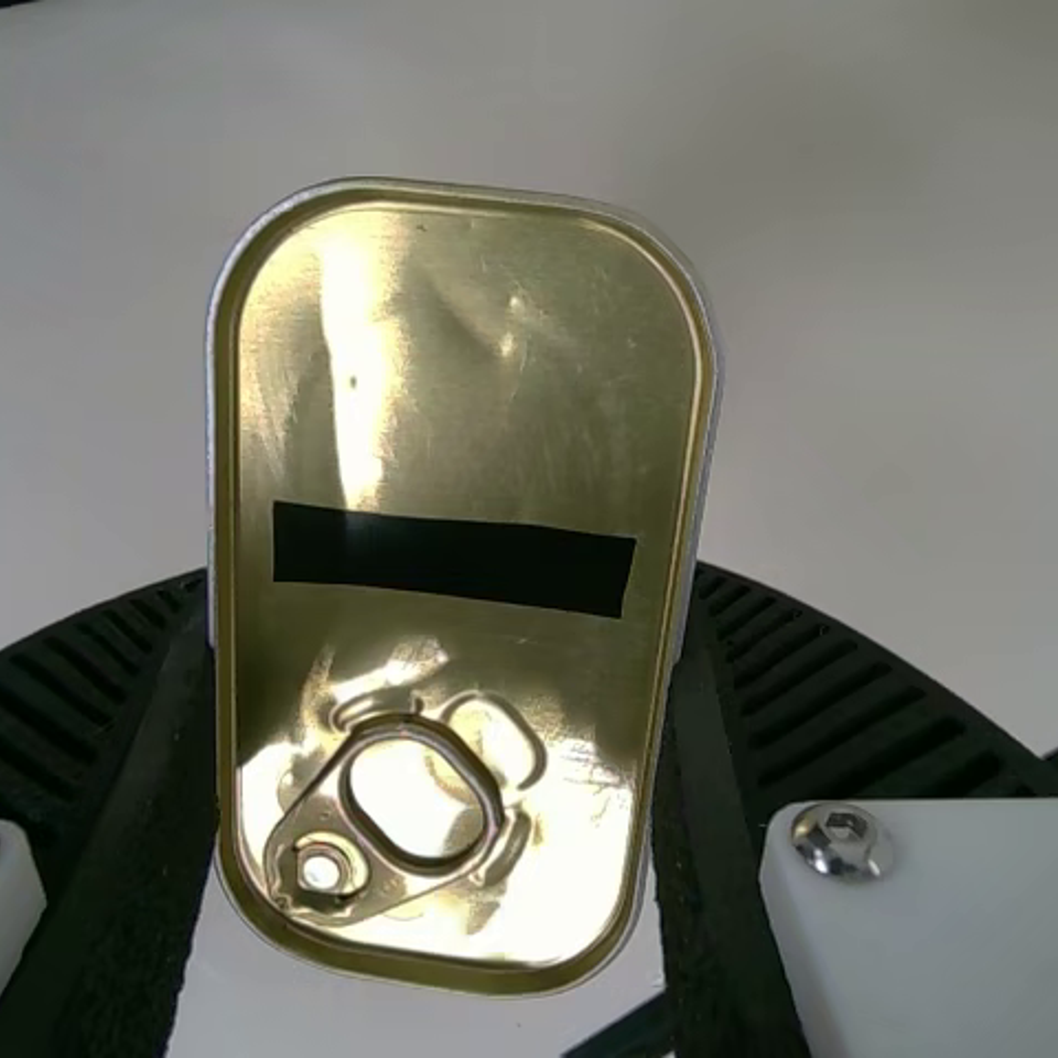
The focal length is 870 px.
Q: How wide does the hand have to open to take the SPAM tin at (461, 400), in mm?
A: 54 mm
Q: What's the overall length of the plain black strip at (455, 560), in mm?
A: 40 mm
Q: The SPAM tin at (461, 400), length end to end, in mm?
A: 92 mm
